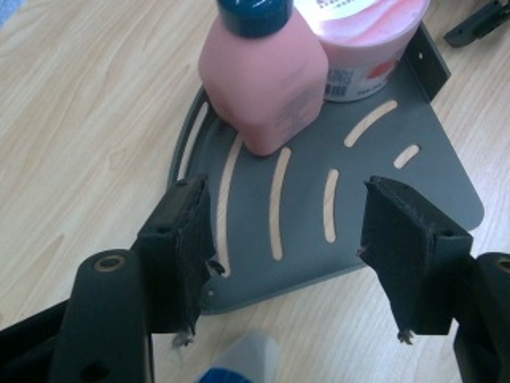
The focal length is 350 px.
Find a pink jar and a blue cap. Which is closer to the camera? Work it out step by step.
Pink jar: pixel (362, 27), depth ≈ 21.7 cm
Blue cap: pixel (252, 18), depth ≈ 16.1 cm
Comparison: 16.1 < 21.7
Closer: blue cap
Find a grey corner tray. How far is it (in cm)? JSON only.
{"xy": [270, 232], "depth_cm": 26.0}
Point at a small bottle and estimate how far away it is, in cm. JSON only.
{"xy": [262, 64], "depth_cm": 18.2}
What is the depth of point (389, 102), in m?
0.278
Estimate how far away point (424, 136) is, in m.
0.267
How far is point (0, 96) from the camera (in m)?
0.317
